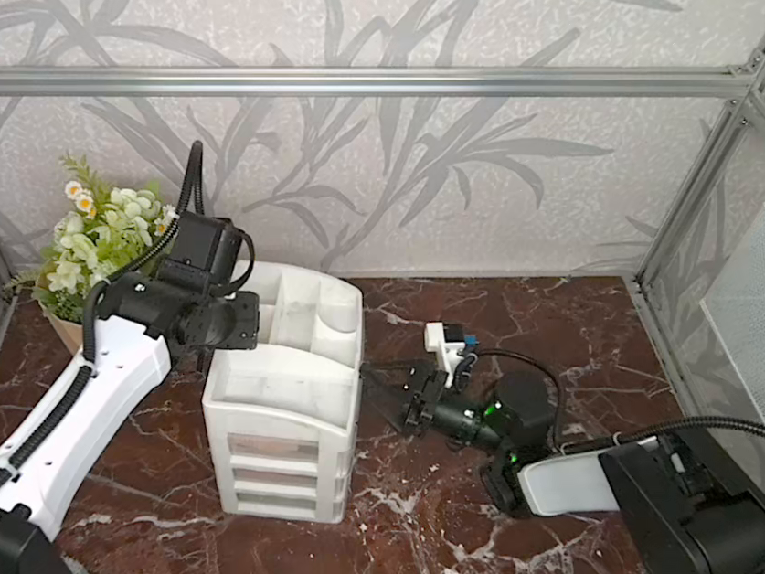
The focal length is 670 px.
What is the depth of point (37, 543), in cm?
44.0
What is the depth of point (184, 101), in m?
1.01
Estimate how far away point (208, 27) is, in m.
0.92
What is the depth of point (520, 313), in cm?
117.5
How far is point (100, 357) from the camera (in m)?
0.54
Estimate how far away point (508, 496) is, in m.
0.76
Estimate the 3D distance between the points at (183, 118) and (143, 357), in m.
0.61
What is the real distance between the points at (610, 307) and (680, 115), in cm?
33.2
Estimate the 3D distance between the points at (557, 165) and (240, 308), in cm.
65.4
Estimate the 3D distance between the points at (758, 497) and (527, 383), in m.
0.26
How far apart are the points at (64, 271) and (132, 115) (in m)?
0.32
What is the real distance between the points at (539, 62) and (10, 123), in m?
0.79
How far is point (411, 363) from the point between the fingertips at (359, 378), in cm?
8.4
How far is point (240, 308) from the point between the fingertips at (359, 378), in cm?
19.9
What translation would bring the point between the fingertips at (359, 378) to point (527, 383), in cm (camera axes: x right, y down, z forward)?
17.8, -0.2, -10.7
